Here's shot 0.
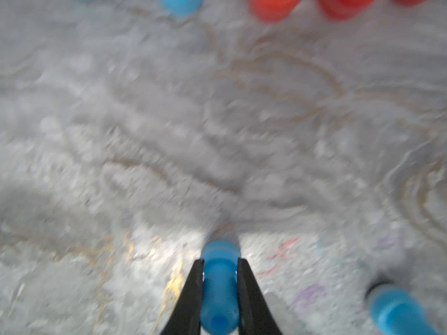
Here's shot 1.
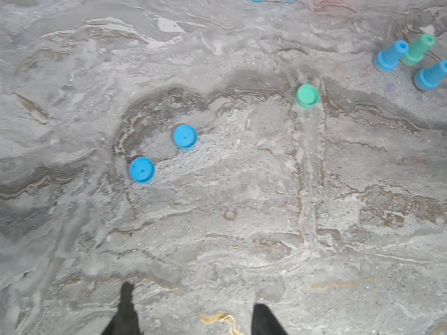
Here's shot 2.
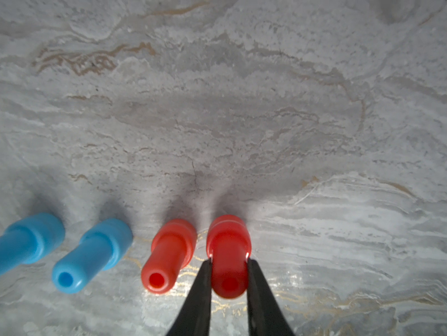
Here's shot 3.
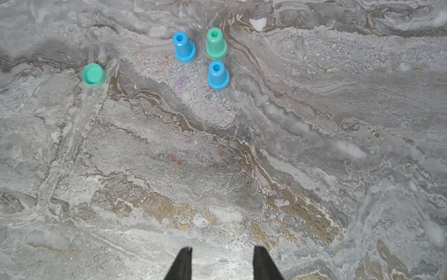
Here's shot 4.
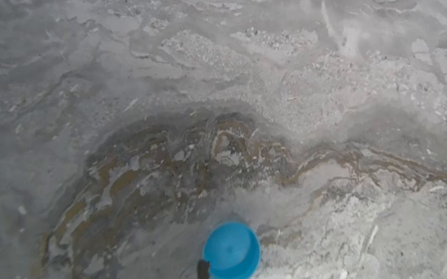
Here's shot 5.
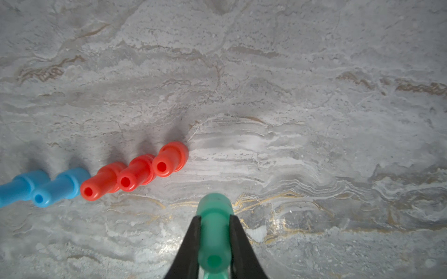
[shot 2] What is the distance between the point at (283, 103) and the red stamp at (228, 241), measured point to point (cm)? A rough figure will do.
That's roughly 8 cm.
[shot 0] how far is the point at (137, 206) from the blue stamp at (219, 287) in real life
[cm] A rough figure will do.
Just about 6 cm.
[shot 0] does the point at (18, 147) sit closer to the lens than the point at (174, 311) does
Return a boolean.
False
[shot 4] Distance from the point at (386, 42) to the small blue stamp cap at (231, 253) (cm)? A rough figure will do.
I get 14 cm.
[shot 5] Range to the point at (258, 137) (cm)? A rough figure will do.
Maybe 15 cm.
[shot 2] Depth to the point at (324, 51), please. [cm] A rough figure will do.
The camera is 11 cm from the point at (324, 51).
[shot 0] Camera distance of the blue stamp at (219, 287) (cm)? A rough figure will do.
The blue stamp at (219, 287) sits about 8 cm away.
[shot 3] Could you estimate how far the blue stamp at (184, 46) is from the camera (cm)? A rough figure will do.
Approximately 25 cm.
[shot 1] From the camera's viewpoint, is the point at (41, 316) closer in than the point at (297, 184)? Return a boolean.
True
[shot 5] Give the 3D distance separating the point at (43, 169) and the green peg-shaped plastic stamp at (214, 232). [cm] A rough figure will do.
Somewhere around 21 cm.
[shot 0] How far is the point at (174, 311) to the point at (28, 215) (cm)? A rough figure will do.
About 11 cm apart.
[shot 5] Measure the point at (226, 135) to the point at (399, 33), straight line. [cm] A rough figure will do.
Straight line: 17 cm.
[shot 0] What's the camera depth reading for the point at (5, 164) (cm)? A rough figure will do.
Roughly 11 cm.
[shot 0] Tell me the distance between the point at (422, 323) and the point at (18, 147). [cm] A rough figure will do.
About 24 cm, straight-line.
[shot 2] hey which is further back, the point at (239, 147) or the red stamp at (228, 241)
The point at (239, 147) is deeper.
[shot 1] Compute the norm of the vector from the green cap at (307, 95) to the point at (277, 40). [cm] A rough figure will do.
Best guess: 8 cm.
